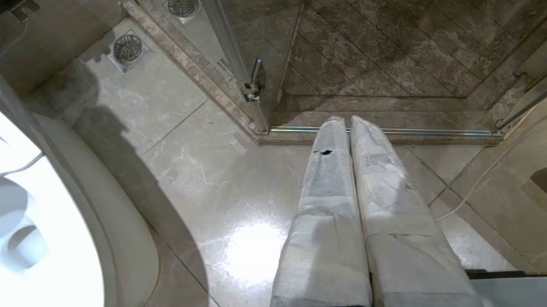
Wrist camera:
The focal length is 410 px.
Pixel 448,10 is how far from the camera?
Roughly 111.0 centimetres.
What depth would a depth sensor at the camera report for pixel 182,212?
105.8 centimetres from the camera.
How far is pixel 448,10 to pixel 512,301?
Roughly 79.2 centimetres.
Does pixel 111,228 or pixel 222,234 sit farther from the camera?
Pixel 222,234 is the more distant one.
